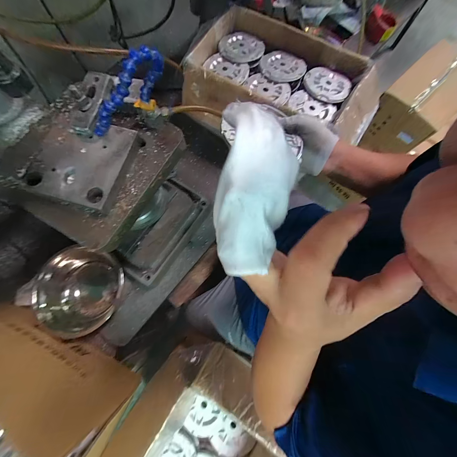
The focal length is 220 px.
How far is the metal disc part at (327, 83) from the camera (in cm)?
61.8
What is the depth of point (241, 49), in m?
0.655
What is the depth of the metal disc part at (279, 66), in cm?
64.4
